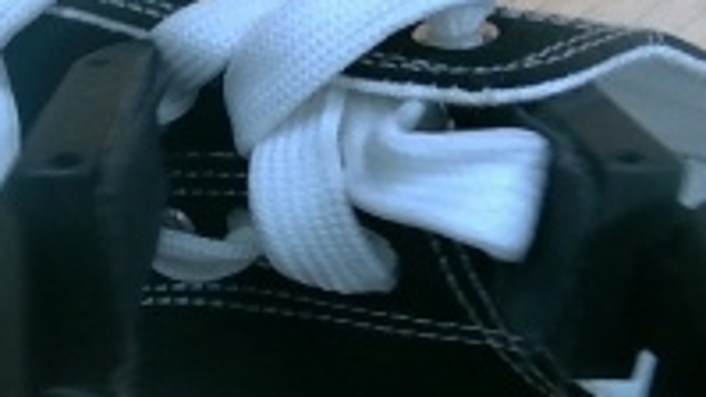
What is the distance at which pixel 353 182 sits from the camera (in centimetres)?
10.0

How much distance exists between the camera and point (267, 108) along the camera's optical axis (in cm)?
9.8

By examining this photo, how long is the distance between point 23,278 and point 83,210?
0.035 ft

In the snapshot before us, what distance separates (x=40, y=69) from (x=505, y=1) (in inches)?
3.92

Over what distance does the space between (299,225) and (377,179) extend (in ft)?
0.038

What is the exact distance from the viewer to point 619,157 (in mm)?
84

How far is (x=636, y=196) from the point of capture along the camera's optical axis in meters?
0.083

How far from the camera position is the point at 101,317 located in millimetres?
79

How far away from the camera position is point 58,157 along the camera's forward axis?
0.257ft

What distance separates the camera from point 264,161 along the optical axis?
99 millimetres

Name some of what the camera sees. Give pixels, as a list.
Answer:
- sneaker [257,228]
- white laces [310,136]

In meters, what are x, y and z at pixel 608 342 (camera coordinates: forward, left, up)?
(0.090, -0.027, -0.015)

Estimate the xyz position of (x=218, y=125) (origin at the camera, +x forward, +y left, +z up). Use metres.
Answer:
(0.122, 0.022, 0.012)

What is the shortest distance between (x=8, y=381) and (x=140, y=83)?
4.7 centimetres

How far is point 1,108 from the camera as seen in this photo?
4.58 inches
